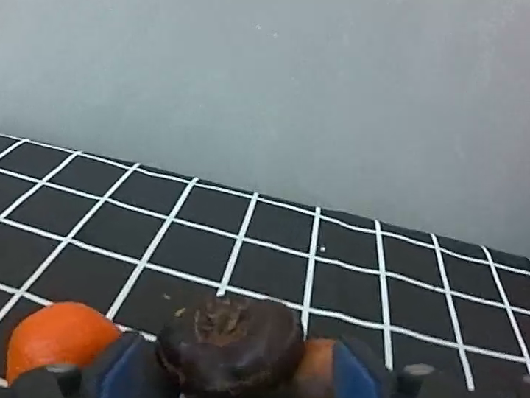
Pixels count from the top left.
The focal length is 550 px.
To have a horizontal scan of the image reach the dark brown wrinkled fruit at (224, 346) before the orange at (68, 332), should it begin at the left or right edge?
right
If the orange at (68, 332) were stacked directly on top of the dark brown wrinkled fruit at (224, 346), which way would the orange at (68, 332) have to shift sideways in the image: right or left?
right
